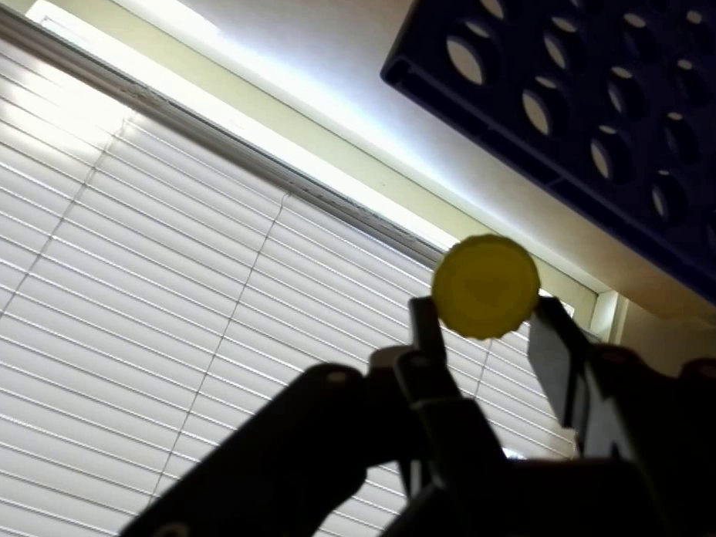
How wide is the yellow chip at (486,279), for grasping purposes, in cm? 3.0 centimeters
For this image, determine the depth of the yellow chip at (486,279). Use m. 0.161 meters
